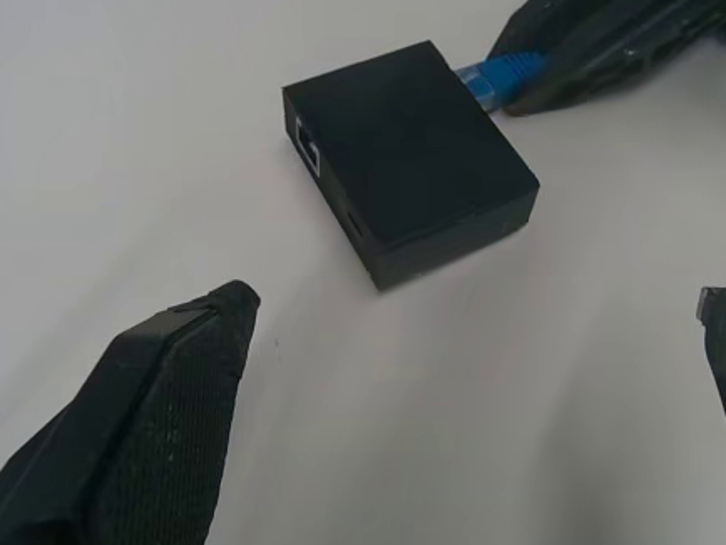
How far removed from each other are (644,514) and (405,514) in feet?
0.161

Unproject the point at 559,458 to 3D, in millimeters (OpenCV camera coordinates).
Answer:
(42, 40, 140)

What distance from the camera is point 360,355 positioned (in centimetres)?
15.7

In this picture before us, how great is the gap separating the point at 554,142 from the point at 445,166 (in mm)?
42

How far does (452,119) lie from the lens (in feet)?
0.548

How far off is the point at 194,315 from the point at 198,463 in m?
0.019

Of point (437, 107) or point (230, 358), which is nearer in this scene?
point (230, 358)

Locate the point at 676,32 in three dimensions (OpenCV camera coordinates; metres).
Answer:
(0.085, -0.065, 0.170)

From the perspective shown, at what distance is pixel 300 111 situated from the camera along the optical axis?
0.171m

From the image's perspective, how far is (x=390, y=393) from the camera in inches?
5.96

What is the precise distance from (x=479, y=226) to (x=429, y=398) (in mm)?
43

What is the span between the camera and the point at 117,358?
7.6cm

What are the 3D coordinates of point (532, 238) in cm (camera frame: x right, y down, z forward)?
(4.4, -0.9, 17.0)

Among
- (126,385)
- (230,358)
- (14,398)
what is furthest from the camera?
(14,398)

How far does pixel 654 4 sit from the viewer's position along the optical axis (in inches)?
6.60

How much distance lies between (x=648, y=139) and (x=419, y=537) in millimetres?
124

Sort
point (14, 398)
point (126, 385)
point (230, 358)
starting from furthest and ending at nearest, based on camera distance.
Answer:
point (14, 398) → point (230, 358) → point (126, 385)

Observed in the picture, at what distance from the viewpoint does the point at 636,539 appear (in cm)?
13.0

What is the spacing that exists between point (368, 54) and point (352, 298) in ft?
0.278

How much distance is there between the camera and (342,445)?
144mm

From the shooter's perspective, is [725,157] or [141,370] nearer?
[141,370]

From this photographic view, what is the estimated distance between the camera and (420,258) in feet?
0.521

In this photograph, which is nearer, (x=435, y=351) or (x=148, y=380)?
(x=148, y=380)
